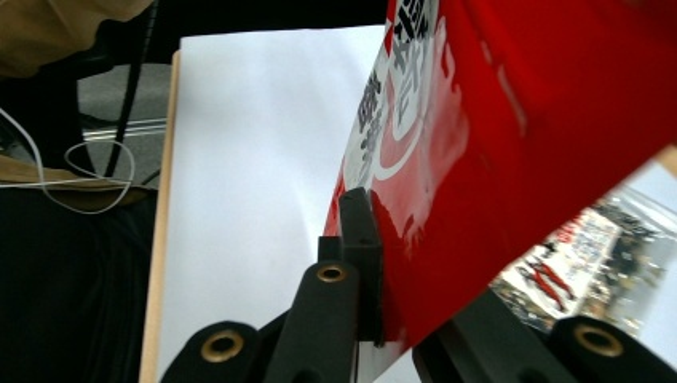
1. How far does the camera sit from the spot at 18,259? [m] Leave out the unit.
0.278
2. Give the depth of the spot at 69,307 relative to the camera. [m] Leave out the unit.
0.285
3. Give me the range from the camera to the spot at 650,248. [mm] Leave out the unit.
289
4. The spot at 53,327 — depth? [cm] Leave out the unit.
26.7
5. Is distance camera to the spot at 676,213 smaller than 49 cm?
yes
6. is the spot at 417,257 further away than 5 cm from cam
yes
